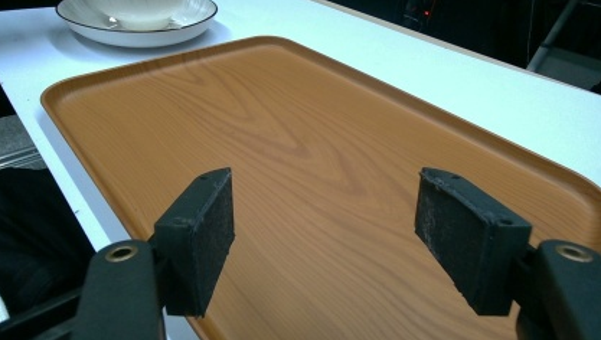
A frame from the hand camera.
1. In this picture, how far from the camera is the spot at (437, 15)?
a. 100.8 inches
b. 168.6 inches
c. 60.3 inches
c
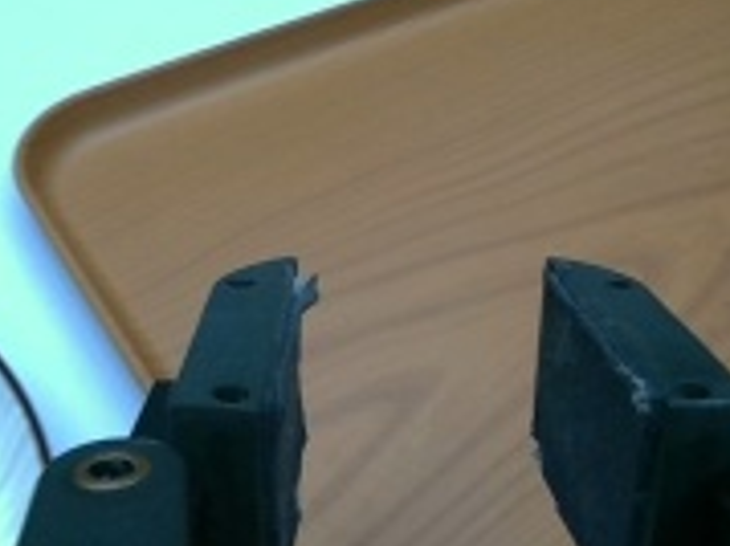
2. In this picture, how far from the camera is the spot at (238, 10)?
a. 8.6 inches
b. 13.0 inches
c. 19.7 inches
b
